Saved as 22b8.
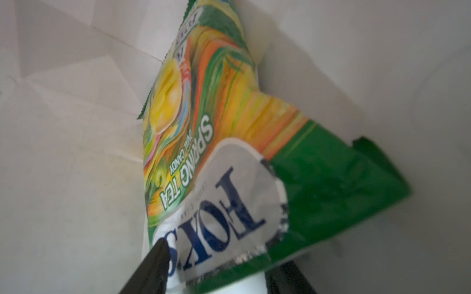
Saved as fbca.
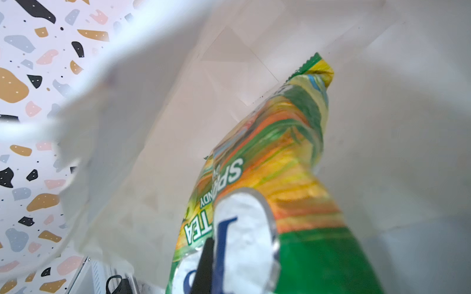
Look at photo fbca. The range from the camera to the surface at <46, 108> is 38.2 cm.
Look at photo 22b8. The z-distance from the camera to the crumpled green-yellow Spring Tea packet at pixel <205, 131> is 9.1 cm.
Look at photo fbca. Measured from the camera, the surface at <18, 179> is 39.1 cm away.
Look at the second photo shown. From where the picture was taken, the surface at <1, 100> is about 33.5 cm away.
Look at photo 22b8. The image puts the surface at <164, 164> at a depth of 11.6 cm.
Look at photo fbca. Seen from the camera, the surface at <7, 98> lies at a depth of 33.9 cm.
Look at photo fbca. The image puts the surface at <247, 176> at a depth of 8.7 cm.
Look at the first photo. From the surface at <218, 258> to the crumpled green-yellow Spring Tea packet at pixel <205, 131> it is 4.9 cm.
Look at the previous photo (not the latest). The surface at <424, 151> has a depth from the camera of 7.5 cm.
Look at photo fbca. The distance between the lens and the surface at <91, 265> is 49.7 cm.
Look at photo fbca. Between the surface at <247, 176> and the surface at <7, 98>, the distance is 52.4 cm.
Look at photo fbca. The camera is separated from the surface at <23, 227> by 42.7 cm.
